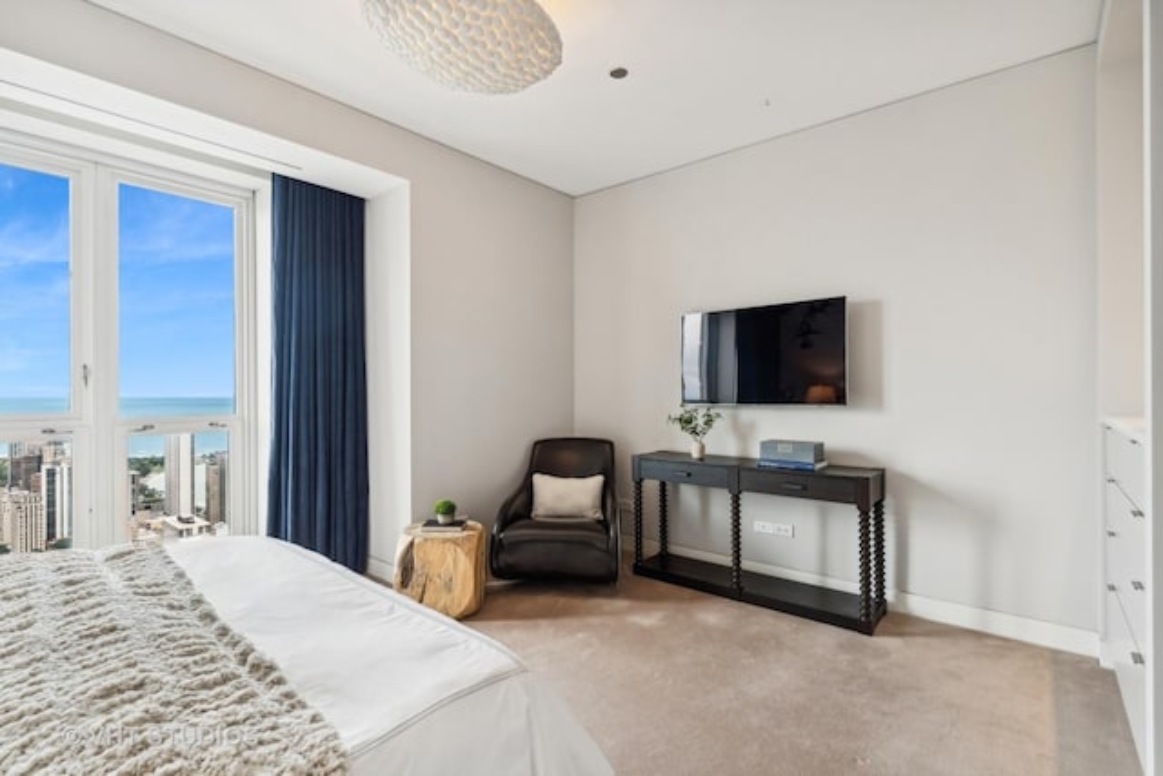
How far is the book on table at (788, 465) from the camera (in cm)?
304.8
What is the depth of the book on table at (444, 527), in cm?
311.7
